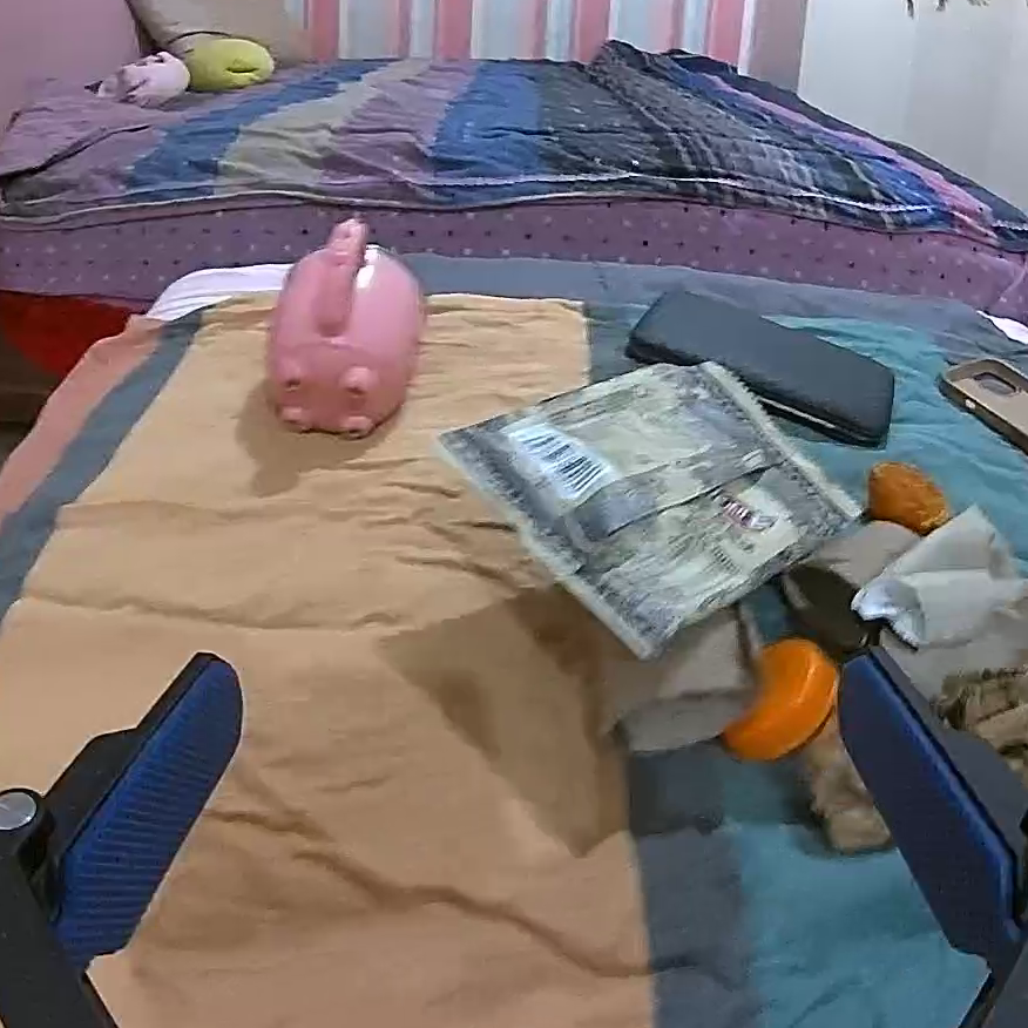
Q: Reading this image like a line of English text, which would you reach first, the black wallet or the pink piggy bank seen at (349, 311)?
A: the pink piggy bank
Q: Where would you grab the black wallet, its right or left side, to pull it out toward the nearest side edge of the image?
A: right
Q: Could the gripper sweep through the whole left half of the photo and hit the pink piggy bank?
A: yes
